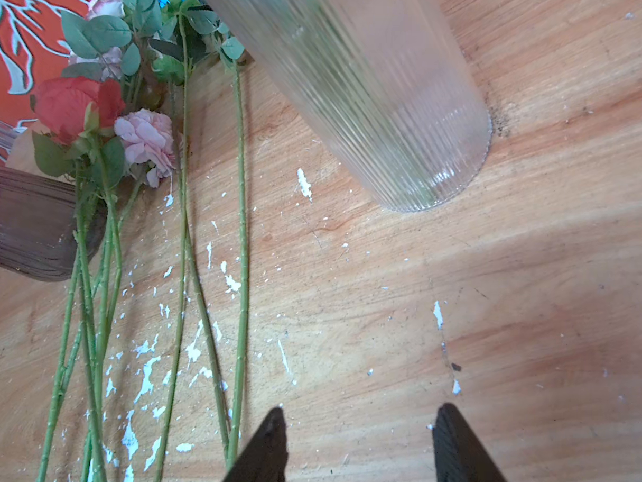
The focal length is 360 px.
Prompt: If the robot turned its wrist camera as little as possible so that the frilly pink bloom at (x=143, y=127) just slipped out of view, would it turn right or left?
Response: right

Prompt: If x were measured leftward from the right edge, which of the frilly pink bloom and the image centre would have the higher x, the object or the centre?
Response: the object

